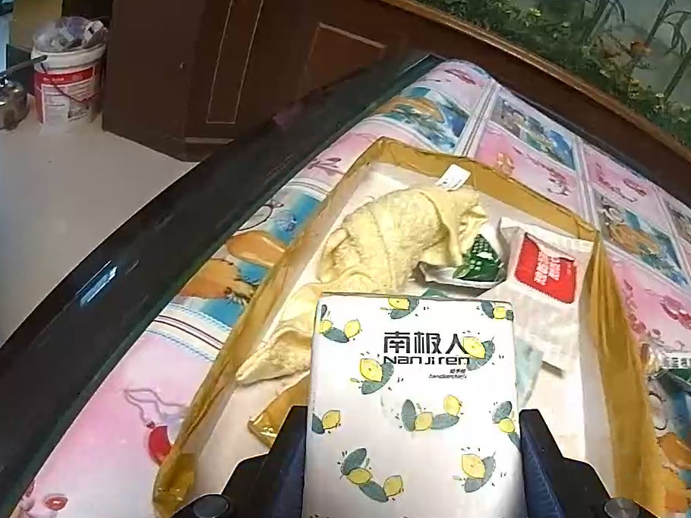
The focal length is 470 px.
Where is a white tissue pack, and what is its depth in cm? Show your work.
Location: (412, 441)
Endpoints: (307, 434), (518, 442)
Size in pixels = √((518 − 307)² + (442 − 434)²) = 211 px
Actual size ≈ 5.0 cm
Distance = focal length × actual size ÷ size in pixels = 470 × 5.0 ÷ 211 = 11.1 cm
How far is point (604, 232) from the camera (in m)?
0.451
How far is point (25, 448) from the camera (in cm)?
12.7
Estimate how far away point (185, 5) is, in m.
1.063
